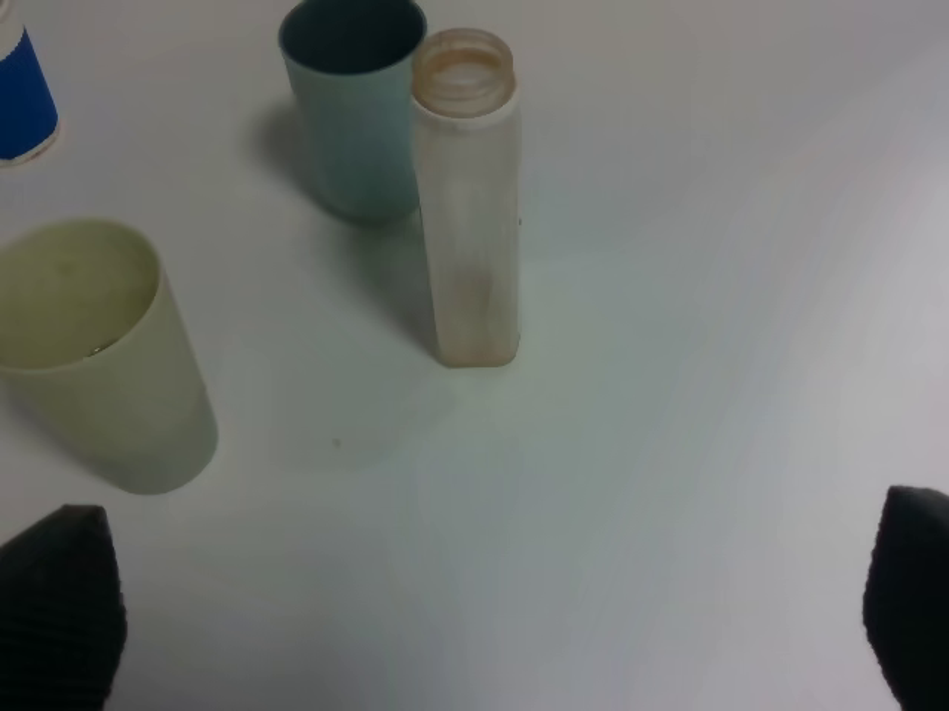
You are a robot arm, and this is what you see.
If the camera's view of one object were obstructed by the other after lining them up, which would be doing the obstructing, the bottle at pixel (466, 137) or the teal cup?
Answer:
the bottle
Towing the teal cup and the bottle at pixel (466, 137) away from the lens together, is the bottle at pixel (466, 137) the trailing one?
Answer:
yes
